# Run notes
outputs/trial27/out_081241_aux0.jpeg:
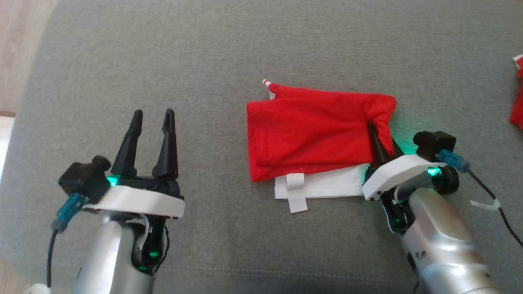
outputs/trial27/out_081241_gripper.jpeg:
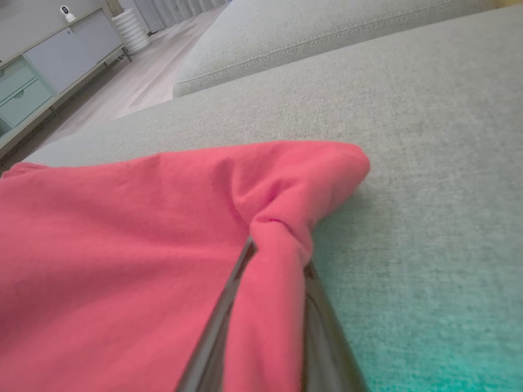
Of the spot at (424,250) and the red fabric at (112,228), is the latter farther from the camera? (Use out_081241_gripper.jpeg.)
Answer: yep
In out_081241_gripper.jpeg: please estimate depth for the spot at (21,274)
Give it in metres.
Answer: 0.102
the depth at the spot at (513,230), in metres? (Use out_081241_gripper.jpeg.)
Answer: 0.081
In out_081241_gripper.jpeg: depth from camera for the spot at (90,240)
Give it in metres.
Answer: 0.111
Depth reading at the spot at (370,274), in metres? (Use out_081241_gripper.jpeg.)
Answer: 0.089
